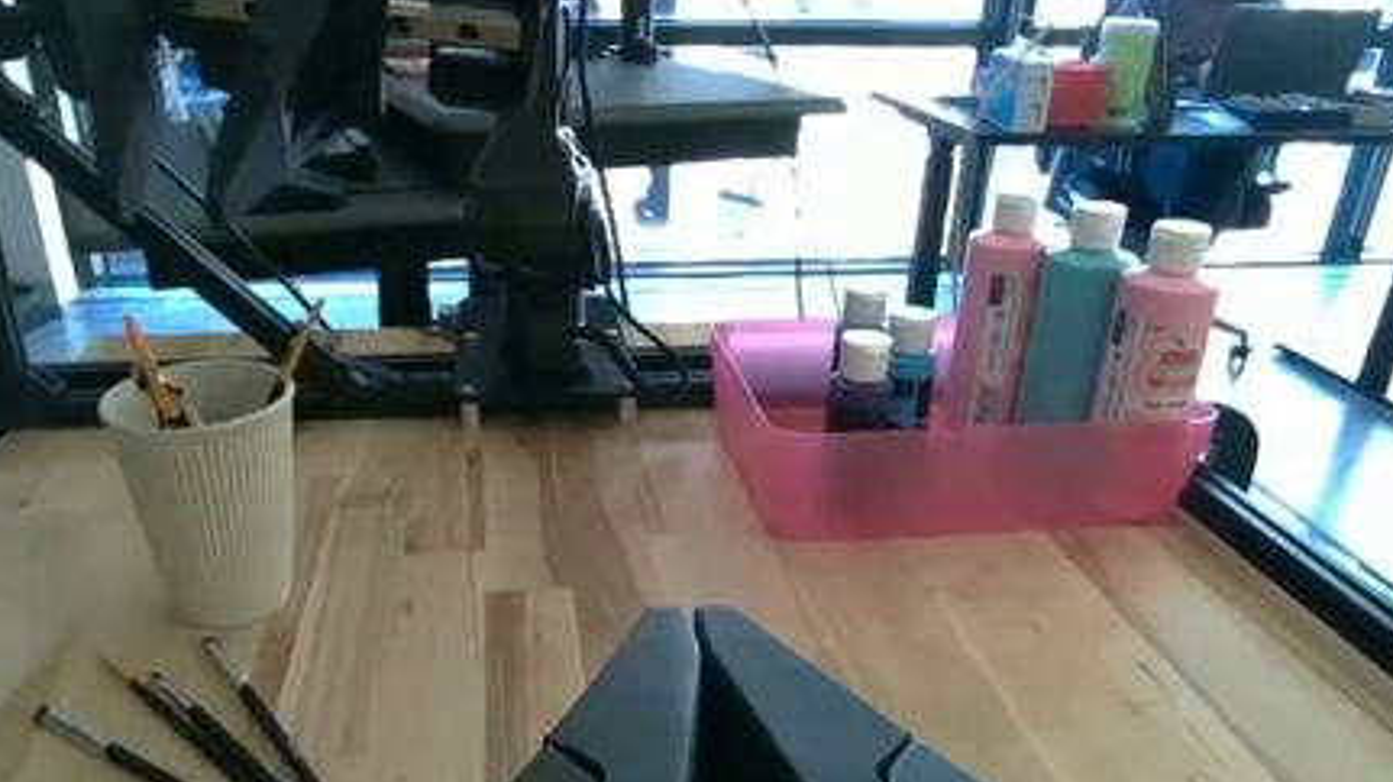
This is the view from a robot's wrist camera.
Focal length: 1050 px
[request] If the box drawn around the teal squeeze bottle at (1081, 273) is expanded until it covers the dark handle at (153, 773) too, which vertical edge of the box stays where it was, the right or left one?
[reply] Right
[request] Ranked by vertical place in the image, with rank 1 nearest the top edge, which of the dark handle at (153, 773) or the teal squeeze bottle at (1081, 273) has the lower-numbered rank?
[reply] The teal squeeze bottle
[request] Which way, right or left, is the correct direction to pan the camera to centre the white ribbed cup at (211, 470)?
[reply] Left
[request] Starting above the white ribbed cup at (211, 470), does the gripper need to move left in the image to reach the teal squeeze bottle at (1081, 273)?
[reply] No
[request] If you index the photo as a matrix with rows counted from the top, does the dark handle at (153, 773) sit in an earlier row than the teal squeeze bottle at (1081, 273)?
[reply] No
